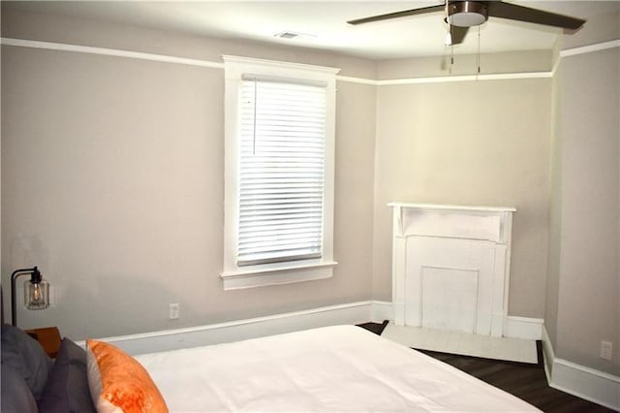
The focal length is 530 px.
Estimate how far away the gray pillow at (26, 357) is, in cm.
207.6
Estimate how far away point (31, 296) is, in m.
3.012
